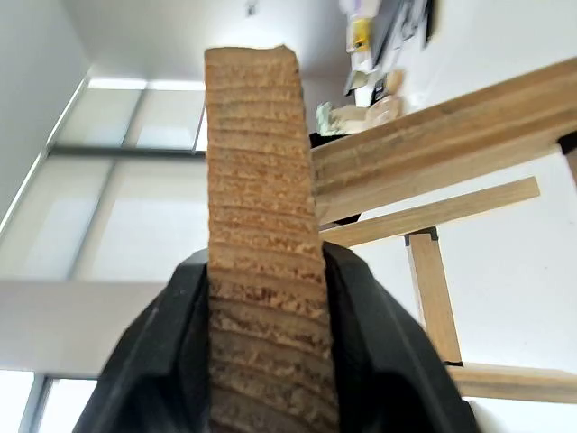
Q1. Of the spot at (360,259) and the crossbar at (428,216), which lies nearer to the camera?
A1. The closer one is the spot at (360,259).

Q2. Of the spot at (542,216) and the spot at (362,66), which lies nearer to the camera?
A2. The closer one is the spot at (542,216).

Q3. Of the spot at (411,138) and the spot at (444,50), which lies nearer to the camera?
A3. The closer one is the spot at (411,138).

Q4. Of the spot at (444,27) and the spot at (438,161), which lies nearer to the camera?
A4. The closer one is the spot at (438,161).

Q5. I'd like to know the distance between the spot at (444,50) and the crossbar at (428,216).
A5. They're about 44.3 cm apart.

